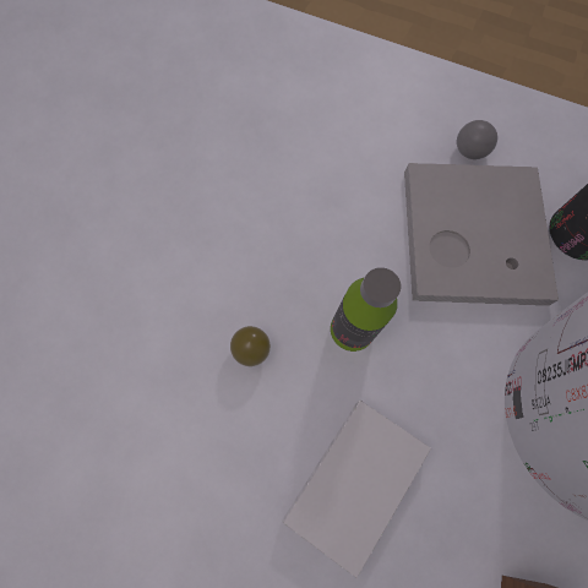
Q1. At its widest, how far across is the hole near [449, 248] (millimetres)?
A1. ~43 mm

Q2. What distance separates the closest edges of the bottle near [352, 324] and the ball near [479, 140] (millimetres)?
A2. ~217 mm

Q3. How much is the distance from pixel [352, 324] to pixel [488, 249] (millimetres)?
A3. ~197 mm

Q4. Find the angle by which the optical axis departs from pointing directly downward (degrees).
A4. ~20 degrees

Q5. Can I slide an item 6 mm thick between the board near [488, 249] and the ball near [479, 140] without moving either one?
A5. yes

